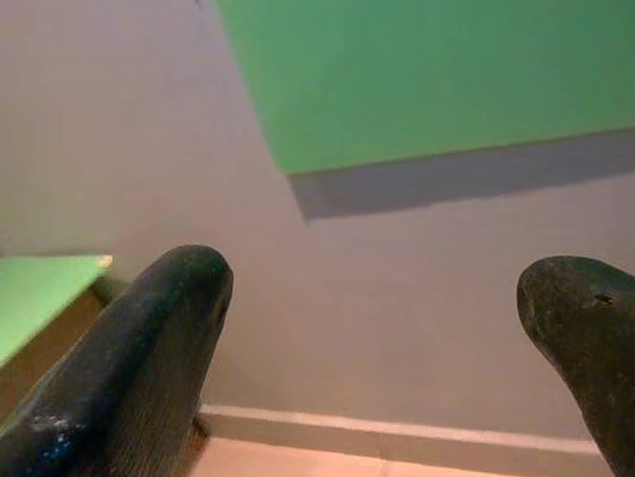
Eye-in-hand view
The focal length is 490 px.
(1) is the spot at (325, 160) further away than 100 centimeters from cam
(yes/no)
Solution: No.
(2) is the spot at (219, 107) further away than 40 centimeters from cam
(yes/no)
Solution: Yes.
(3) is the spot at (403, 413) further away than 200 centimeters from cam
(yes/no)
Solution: No.
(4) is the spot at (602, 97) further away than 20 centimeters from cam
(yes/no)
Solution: Yes.
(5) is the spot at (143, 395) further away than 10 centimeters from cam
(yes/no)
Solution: No.
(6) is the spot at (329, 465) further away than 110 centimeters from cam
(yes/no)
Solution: No.
